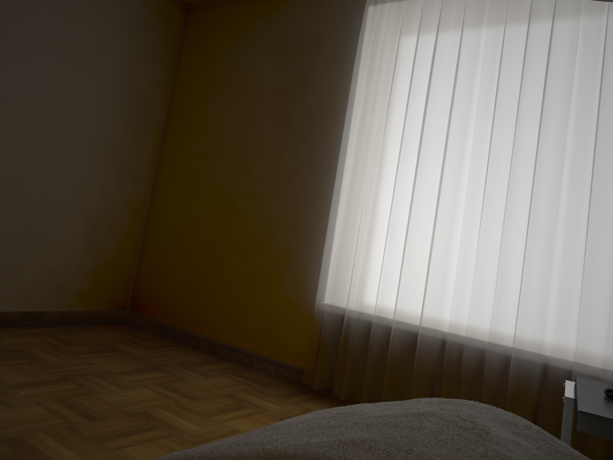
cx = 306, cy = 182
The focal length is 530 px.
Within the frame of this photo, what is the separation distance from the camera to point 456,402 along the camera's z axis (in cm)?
109

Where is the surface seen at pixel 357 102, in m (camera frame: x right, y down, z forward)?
(0.29, -0.45, 2.98)

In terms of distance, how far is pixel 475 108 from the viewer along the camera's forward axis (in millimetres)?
2604

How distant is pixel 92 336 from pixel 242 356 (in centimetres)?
97

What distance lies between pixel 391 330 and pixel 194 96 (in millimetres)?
2269

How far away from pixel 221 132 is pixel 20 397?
2061mm

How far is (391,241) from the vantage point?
269 centimetres

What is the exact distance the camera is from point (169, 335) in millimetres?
3606

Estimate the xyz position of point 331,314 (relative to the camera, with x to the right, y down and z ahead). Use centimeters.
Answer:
(13, 70, 281)

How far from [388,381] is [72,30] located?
2874 mm

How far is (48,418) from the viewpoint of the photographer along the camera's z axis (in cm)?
196

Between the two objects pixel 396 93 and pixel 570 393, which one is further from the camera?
pixel 396 93

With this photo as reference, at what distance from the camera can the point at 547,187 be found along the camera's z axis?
7.60 ft

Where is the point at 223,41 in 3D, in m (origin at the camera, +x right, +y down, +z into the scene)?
(-0.60, -1.03, 3.86)

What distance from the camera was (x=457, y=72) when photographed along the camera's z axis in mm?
2654

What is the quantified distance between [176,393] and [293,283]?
36.1 inches

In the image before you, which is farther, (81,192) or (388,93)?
(81,192)

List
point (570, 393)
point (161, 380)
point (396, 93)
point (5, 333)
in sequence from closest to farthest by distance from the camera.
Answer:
point (570, 393) → point (161, 380) → point (396, 93) → point (5, 333)

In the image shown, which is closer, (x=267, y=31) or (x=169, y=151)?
(x=267, y=31)

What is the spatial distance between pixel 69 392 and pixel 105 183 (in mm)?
1734

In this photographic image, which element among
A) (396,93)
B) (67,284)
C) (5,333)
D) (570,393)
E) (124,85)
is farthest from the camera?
(124,85)

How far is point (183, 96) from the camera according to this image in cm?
400

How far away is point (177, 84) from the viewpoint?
4.07 m
